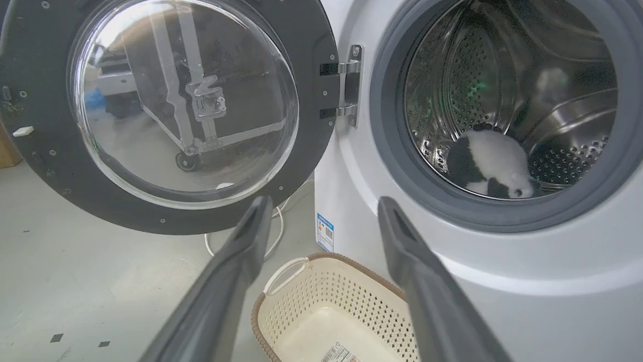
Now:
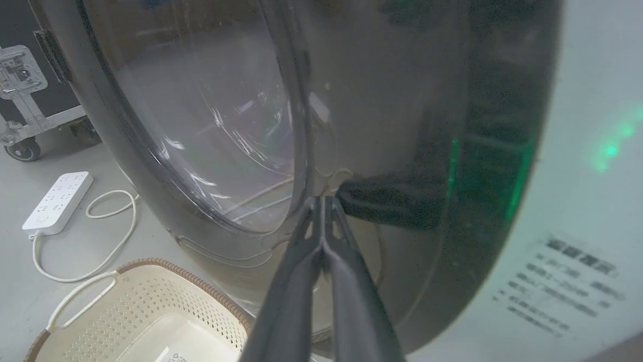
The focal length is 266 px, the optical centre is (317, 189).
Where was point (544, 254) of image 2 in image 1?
out of view
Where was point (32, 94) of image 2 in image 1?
[214, 120]
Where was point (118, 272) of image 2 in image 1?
[308, 258]
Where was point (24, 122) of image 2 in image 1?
[204, 139]
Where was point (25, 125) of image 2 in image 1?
[203, 142]
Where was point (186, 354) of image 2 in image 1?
[346, 344]
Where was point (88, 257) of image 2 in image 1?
hidden
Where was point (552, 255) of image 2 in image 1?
out of view
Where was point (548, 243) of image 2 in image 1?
out of view
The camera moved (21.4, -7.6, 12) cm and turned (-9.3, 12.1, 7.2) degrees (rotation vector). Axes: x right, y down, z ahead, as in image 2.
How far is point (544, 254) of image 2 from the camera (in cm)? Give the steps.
Match in image 1: out of view, so can't triangulate
Depth: about 9.2 cm
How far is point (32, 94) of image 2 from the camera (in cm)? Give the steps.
Match in image 1: (214, 120)
Lens distortion: too large to triangulate
Depth: about 74.7 cm
